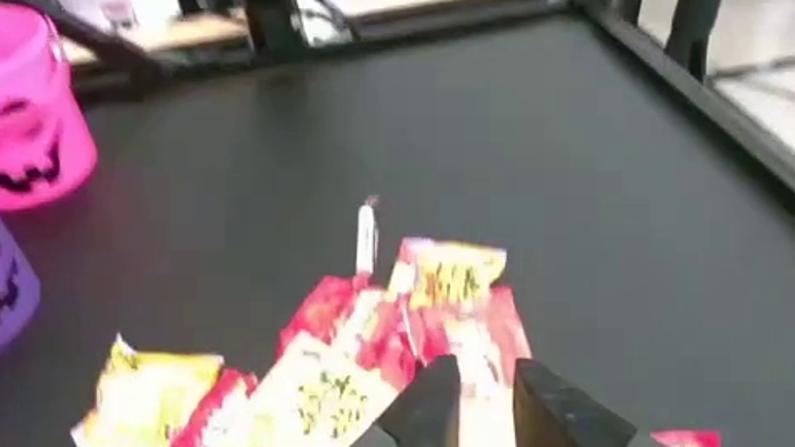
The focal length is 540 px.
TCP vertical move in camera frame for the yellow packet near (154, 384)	down
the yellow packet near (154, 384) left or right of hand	left
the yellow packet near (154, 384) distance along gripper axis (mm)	186
